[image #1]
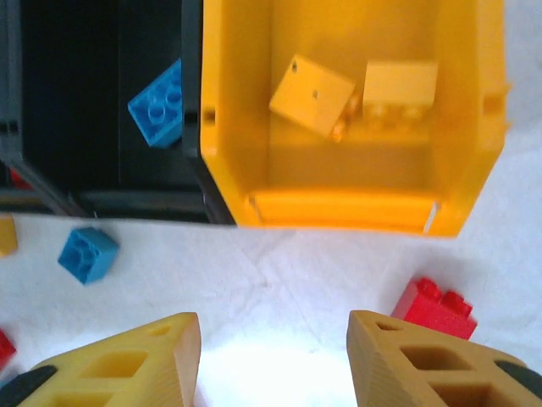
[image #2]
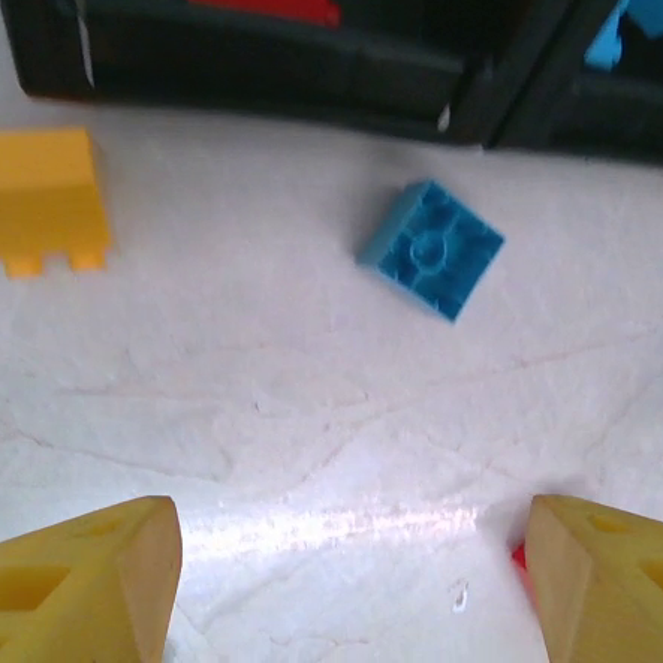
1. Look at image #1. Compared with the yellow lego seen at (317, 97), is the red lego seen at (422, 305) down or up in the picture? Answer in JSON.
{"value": "down"}
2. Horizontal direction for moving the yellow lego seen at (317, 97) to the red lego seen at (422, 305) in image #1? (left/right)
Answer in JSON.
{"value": "right"}
